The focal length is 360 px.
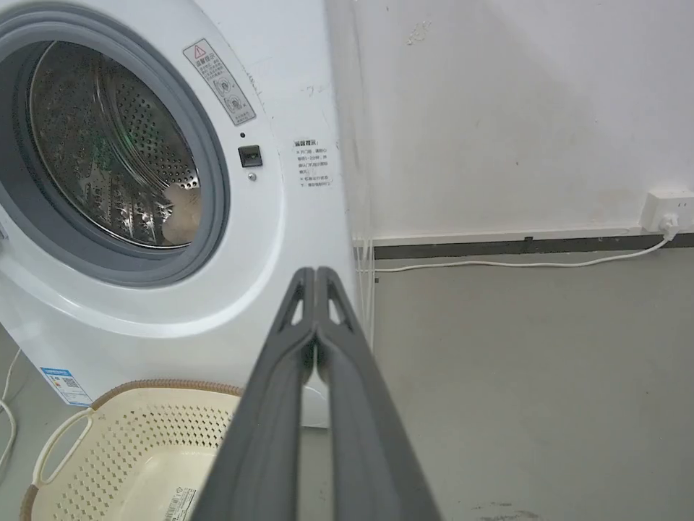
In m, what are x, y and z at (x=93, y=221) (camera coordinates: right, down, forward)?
(-0.408, -0.064, 0.524)

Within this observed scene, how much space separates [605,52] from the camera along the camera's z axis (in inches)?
28.38

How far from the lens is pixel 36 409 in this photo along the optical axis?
2.237 feet

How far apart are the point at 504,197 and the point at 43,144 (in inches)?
36.43

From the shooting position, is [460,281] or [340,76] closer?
[340,76]

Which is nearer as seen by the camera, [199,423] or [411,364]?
[199,423]

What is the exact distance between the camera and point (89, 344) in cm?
52.9

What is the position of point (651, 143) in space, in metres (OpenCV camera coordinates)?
(0.654, -0.252, 0.810)

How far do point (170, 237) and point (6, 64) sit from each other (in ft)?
1.133

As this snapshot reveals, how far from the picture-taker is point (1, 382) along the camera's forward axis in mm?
753

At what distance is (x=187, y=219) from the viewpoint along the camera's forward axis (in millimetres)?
617

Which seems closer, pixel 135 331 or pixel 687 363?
pixel 135 331

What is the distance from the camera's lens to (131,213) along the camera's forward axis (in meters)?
0.581

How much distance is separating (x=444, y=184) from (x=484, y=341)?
37.7 cm

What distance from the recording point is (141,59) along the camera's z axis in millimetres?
311

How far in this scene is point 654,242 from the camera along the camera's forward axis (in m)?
0.913

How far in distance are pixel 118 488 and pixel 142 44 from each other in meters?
0.635
